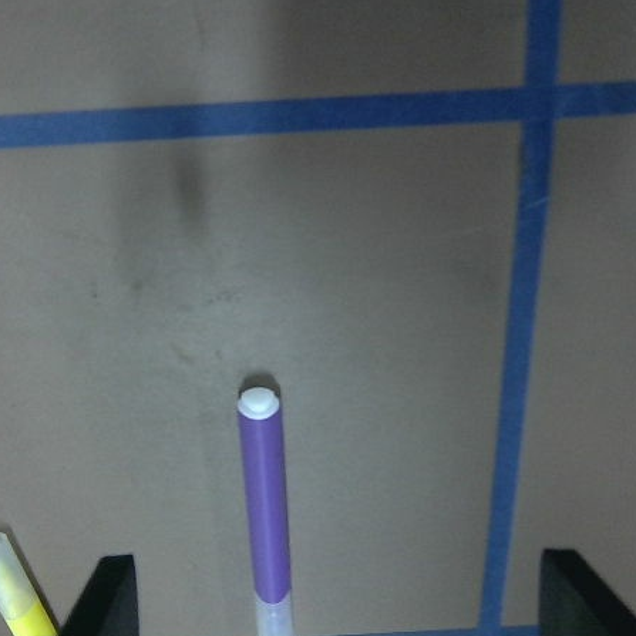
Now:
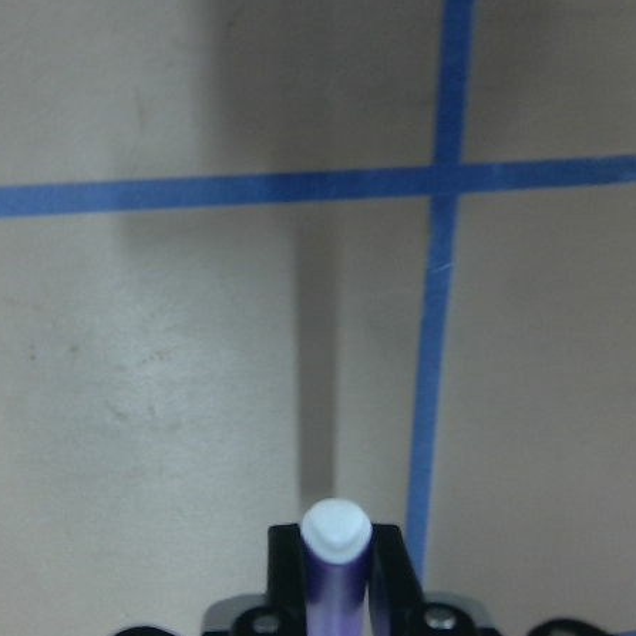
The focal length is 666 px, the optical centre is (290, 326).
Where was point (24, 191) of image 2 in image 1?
[82, 116]
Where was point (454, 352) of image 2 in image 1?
[548, 297]
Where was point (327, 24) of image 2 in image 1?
out of view
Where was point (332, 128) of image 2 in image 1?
[417, 39]
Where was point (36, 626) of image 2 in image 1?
hidden
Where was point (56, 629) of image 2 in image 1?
hidden
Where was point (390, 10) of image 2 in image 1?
out of view
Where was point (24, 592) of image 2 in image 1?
[89, 538]
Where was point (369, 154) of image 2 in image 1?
[459, 69]
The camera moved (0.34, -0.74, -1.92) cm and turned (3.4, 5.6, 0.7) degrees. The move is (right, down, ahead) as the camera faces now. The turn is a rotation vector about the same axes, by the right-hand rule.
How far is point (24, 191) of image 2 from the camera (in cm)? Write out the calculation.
Same point in image 1: (82, 116)
Lens distortion: small
Corrected for the turn = (82, 116) rotated by (-3.4, -5.6, -0.7) degrees = (10, 155)
Disparity in y = 155 − 191 = -36 px
Pixels from centre = 155 − 326 = -171 px
Depth = (focal length × move down − pixels from centre × move ahead) ÷ disparity = (666 × (-0.74) − (-171) × (-1.92)) ÷ (-36) = (-492.84 − 328.32) ÷ (-36) = -821.16 ÷ (-36) = 22.8 cm
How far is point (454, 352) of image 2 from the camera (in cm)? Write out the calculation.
Same point in image 1: (548, 297)
Lens distortion: small
Corrected for the turn = (548, 297) rotated by (-3.4, -5.6, -0.7) degrees = (475, 334)
Disparity in x = 475 − 454 = 21 px
Pixels from centre = 475 − 290 = 185 px
Depth = (focal length × move right − pixels from centre × move ahead) ÷ disparity = (666 × 0.34 − 185 × (-1.92)) ÷ 21 = (226.44 − (-355.2)) ÷ 21 = 581.64 ÷ 21 = 27.7 cm
